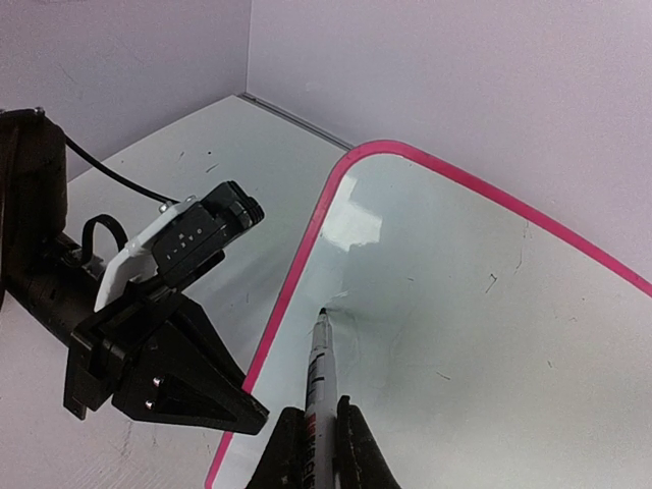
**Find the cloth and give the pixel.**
I don't see any cloth in this image.

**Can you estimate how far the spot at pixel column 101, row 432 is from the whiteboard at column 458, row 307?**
0.318 m.

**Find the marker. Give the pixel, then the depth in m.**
column 318, row 368, 0.110 m

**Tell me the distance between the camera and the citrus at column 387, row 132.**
I can't tell, because I don't see any citrus.

